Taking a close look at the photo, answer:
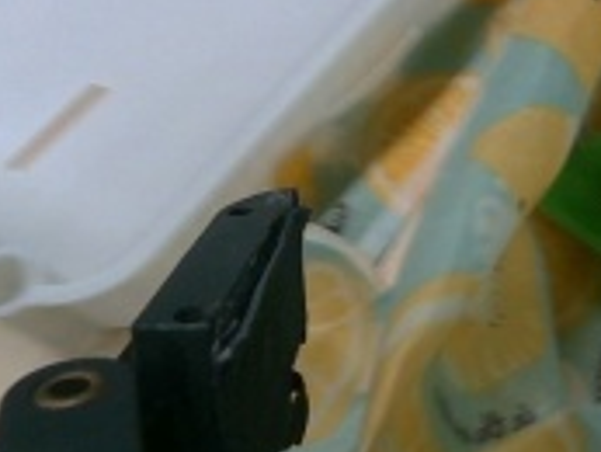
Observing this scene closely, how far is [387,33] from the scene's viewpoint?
0.694 ft

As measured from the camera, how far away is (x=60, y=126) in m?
0.240

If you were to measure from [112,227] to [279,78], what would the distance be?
0.066m

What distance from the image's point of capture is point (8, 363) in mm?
214

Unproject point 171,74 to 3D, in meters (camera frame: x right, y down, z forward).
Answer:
(-0.038, -0.047, 0.242)

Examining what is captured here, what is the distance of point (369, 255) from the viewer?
0.206 m

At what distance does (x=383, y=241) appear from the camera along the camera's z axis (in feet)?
0.682

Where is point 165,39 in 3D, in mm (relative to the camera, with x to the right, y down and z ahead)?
(-42, -59, 248)

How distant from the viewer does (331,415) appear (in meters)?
0.191

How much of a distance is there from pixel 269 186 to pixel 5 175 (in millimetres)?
83

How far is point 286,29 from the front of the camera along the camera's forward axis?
0.799 ft

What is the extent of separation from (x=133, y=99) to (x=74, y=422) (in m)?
0.183

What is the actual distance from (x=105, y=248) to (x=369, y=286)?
7.4cm

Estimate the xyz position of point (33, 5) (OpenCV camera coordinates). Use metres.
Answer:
(-0.086, -0.072, 0.262)

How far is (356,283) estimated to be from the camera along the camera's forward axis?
202 millimetres

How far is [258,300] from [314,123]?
13.0cm

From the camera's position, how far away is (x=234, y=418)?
0.250 ft

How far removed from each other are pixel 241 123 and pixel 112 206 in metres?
0.043
